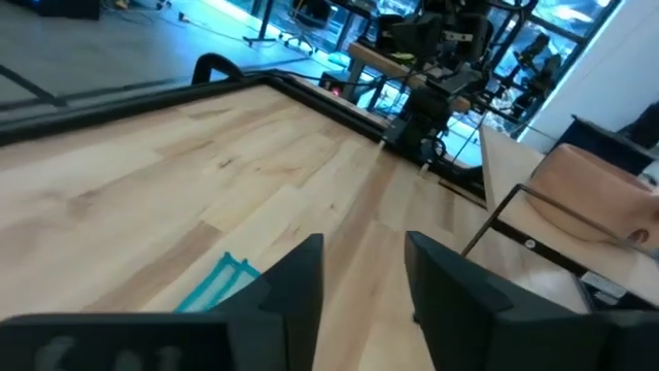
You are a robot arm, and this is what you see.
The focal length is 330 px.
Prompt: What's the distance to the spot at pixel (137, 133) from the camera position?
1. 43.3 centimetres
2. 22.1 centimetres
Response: 1

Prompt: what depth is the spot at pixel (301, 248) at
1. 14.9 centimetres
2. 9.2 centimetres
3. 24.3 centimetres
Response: 2

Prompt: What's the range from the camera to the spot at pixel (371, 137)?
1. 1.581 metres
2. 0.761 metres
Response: 2

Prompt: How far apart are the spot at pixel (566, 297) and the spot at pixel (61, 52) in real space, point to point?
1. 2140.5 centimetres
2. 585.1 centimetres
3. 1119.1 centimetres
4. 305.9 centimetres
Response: 4

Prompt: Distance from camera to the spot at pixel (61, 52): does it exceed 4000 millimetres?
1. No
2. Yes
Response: 1

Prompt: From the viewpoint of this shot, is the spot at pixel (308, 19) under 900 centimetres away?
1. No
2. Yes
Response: 2

